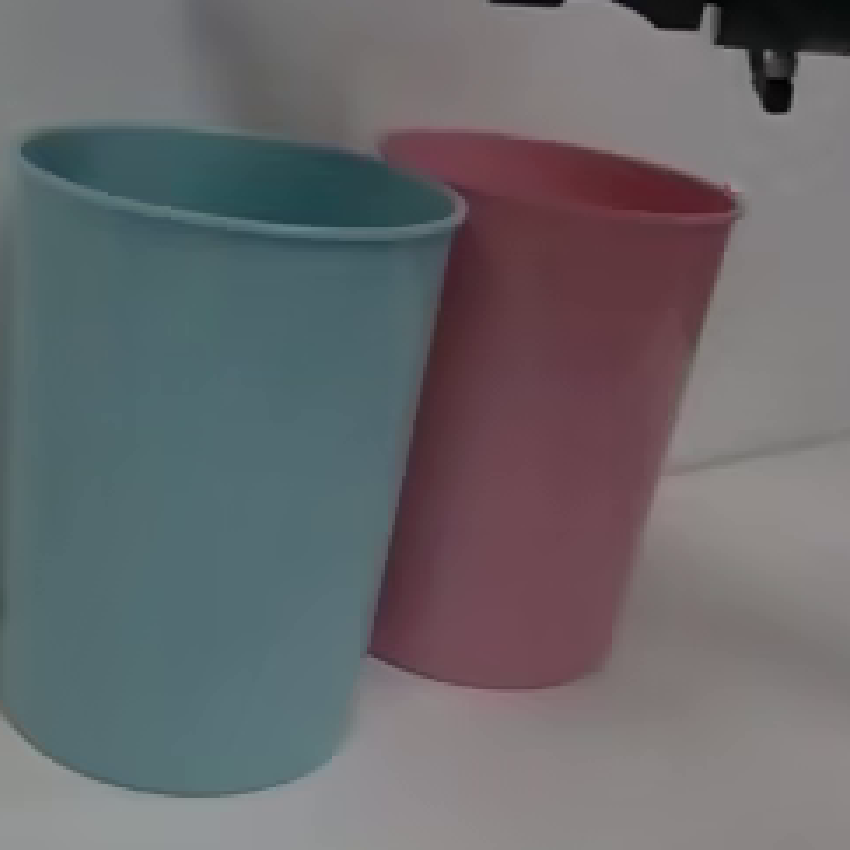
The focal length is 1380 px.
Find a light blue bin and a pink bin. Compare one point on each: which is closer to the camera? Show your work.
Light blue bin: pixel (211, 404), depth ≈ 43.5 cm
Pink bin: pixel (568, 327), depth ≈ 52.4 cm
Compare the depths: 43.5 < 52.4
Answer: light blue bin
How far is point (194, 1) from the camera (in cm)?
55.7
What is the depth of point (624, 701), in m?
0.606
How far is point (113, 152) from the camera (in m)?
0.536
